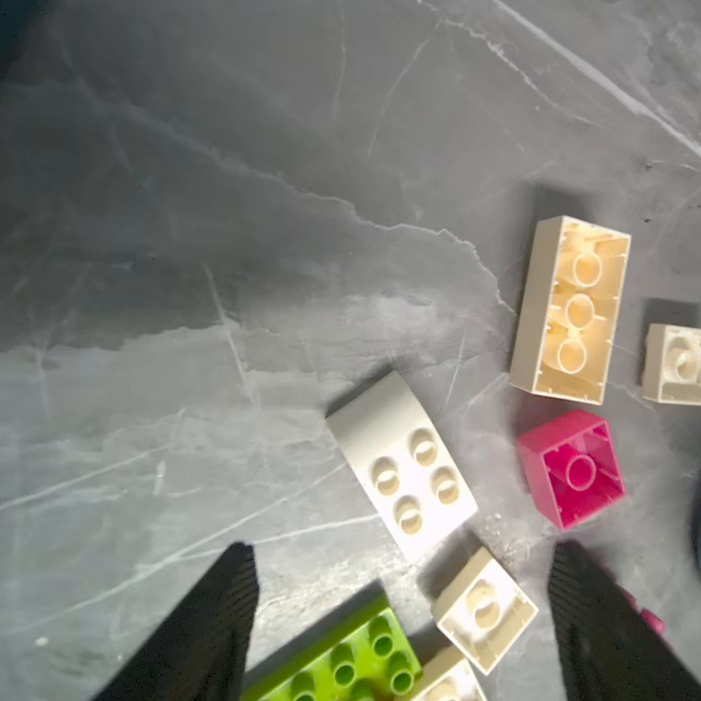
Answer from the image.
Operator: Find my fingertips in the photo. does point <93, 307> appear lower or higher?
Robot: higher
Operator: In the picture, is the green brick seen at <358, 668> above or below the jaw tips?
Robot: below
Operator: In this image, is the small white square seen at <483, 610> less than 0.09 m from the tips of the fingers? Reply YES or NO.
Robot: NO
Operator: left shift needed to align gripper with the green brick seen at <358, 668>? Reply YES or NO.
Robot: YES
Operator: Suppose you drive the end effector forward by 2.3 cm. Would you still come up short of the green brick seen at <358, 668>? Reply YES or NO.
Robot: YES
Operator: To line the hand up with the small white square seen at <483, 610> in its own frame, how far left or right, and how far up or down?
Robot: 0.032 m to the right and 0.102 m down
